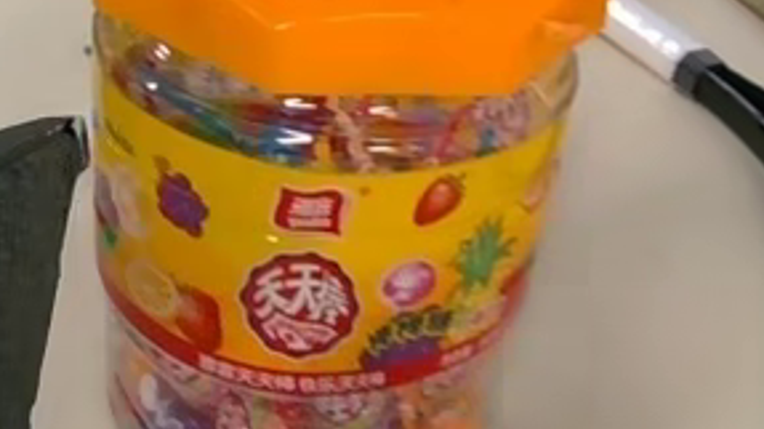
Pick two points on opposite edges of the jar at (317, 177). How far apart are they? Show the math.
Actual size ≈ 12.7 cm
Edges: (97, 118), (537, 236)
Size in pixels = √((537 - 97)² + (236 - 118)²) = 456 px
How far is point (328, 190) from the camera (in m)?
0.256
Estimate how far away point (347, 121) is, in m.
0.253
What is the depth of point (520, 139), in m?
0.274
